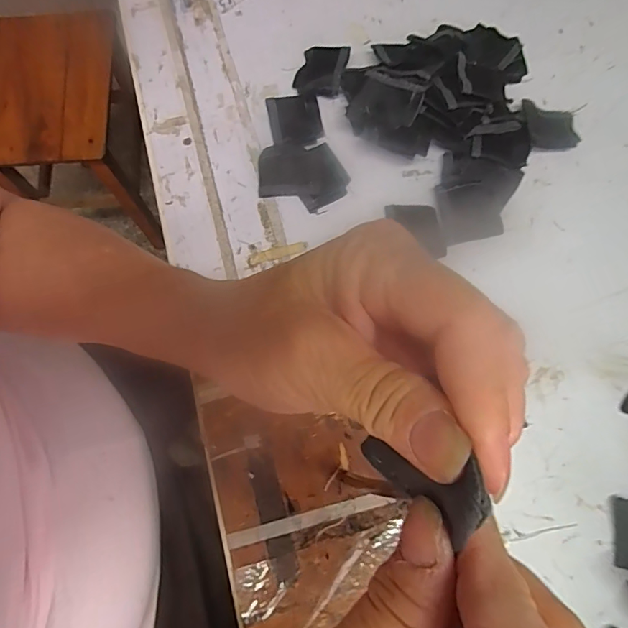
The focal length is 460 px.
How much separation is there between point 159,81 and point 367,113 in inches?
8.15

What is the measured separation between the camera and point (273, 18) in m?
0.444

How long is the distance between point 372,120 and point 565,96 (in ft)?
0.646

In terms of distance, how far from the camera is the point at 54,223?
0.238 meters

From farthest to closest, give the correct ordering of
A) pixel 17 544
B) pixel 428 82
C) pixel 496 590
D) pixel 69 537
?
pixel 428 82 → pixel 69 537 → pixel 17 544 → pixel 496 590

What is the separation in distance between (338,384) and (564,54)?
1.571ft

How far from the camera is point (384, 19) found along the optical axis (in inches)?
17.65

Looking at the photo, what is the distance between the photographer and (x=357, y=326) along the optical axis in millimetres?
135

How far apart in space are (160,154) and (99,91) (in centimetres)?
48.0

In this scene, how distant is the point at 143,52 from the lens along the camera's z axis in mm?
430

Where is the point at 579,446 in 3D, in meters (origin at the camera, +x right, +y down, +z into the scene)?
(0.193, 0.096, 0.354)

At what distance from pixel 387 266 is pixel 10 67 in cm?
97.1

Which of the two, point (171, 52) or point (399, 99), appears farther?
point (171, 52)

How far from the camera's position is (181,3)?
450 mm

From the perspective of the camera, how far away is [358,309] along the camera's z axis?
0.134 metres

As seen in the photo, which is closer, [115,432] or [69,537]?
[69,537]

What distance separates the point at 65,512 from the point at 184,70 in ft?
1.268

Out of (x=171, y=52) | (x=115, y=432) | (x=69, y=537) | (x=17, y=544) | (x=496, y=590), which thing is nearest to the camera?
(x=496, y=590)

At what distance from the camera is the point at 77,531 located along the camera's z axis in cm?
28.0

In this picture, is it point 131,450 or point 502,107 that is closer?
point 131,450

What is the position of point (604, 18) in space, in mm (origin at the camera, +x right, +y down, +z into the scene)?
(289, -296, 455)

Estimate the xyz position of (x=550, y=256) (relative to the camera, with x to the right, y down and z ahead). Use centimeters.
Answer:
(19.5, -4.9, 39.0)

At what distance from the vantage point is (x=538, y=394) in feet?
1.182
